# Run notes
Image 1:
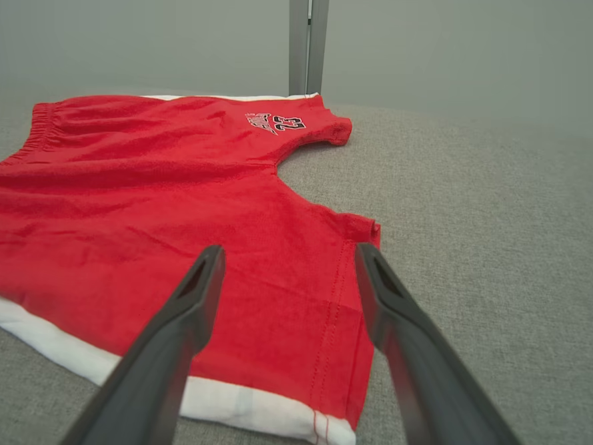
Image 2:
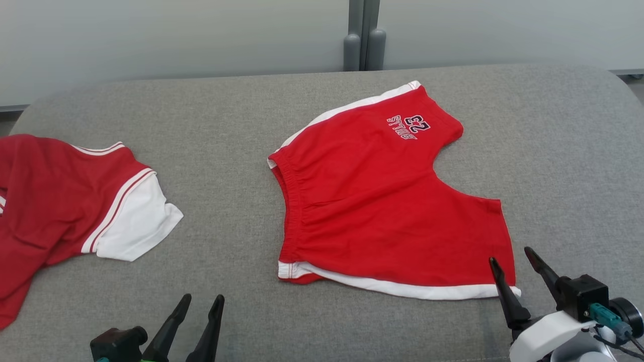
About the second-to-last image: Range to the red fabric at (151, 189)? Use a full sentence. From the lens, the red fabric at (151, 189) is about 23.1 cm away.
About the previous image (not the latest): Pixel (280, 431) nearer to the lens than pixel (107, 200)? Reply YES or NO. YES
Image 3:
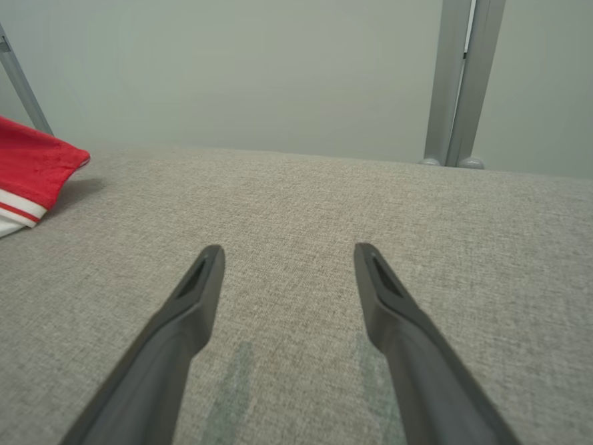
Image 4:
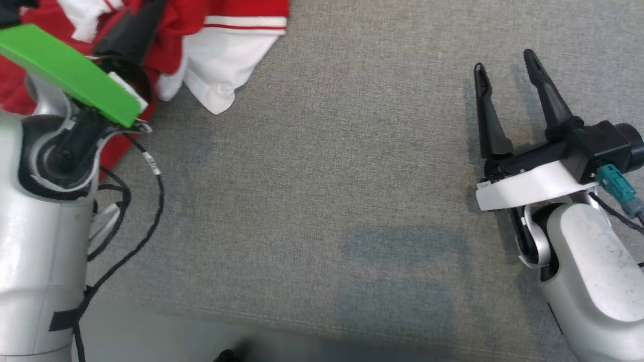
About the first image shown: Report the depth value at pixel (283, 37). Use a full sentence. The distance between the lens and pixel (283, 37) is 62.4 cm.
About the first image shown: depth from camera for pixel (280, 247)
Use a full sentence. By my estimate, pixel (280, 247) is 20.4 cm from the camera.
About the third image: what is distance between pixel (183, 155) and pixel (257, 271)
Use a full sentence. The segment joining pixel (183, 155) and pixel (257, 271) has a length of 19.2 cm.
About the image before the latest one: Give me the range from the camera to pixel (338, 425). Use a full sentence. By my estimate, pixel (338, 425) is 9.6 cm from the camera.
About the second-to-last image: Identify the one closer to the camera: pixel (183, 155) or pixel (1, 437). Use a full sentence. Of pixel (183, 155) and pixel (1, 437), the shallower in depth is pixel (1, 437).
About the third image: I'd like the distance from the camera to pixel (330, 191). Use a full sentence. The distance from the camera to pixel (330, 191) is 21.2 cm.
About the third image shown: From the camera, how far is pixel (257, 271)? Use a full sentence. Pixel (257, 271) lies at roughly 15.2 cm from the camera.
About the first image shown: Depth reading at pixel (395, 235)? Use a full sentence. Pixel (395, 235) sits 22.4 cm from the camera.
